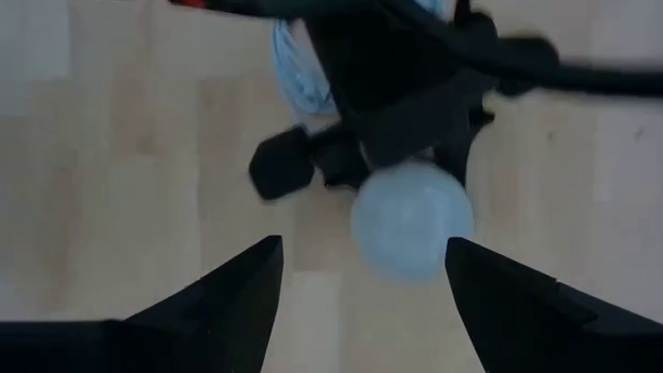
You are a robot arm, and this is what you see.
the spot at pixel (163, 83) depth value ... 32 centimeters
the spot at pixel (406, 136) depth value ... 15 centimeters
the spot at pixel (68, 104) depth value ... 33 centimeters
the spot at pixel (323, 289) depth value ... 30 centimeters
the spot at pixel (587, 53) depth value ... 29 centimeters
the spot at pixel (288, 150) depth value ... 20 centimeters
